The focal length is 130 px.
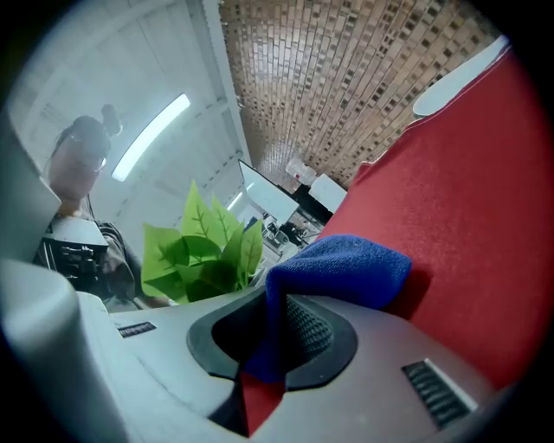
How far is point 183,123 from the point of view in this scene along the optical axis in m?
1.715

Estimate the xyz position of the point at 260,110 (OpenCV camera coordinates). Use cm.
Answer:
(-20.6, -168.5, 164.1)

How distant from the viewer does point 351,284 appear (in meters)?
0.095

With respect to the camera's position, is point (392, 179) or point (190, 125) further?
point (190, 125)

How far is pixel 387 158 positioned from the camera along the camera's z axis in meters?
0.226

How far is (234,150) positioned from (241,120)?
1.438 metres

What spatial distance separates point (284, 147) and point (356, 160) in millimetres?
1251

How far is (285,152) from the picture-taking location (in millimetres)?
2242

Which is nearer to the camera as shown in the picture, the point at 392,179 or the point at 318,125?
the point at 392,179

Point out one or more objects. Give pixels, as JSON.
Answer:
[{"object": "blue cloth", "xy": [342, 267]}]

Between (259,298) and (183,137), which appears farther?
(183,137)

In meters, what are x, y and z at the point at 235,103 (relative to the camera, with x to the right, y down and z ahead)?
(-0.672, -2.047, 1.777)

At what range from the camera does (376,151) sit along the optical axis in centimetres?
107.6

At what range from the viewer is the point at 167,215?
9.453 feet

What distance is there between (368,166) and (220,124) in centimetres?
324.6

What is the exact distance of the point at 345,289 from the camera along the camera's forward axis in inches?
3.76

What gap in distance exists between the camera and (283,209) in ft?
6.678

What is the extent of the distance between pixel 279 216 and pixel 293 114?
1730 millimetres
